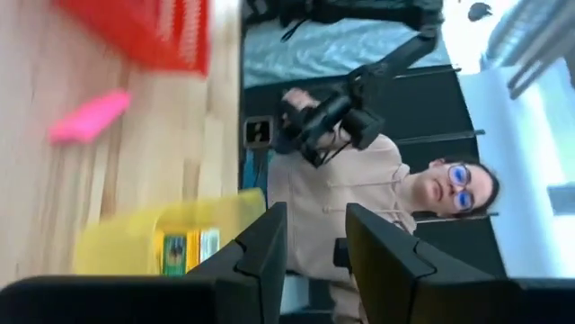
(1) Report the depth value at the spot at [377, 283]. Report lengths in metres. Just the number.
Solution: 0.074
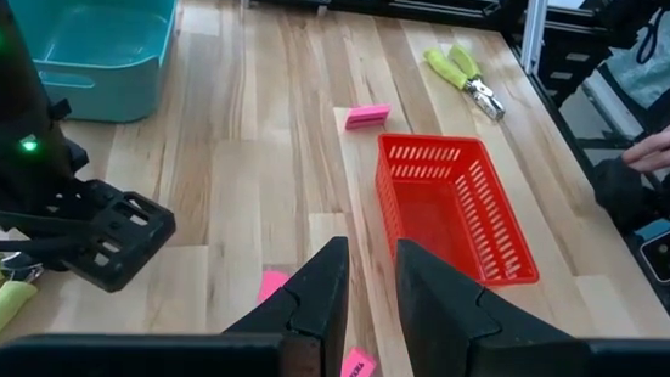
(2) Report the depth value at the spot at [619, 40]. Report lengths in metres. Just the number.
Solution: 0.713
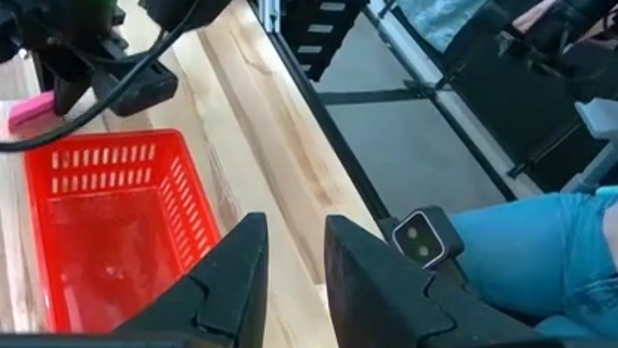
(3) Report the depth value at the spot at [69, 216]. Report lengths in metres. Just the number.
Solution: 0.343
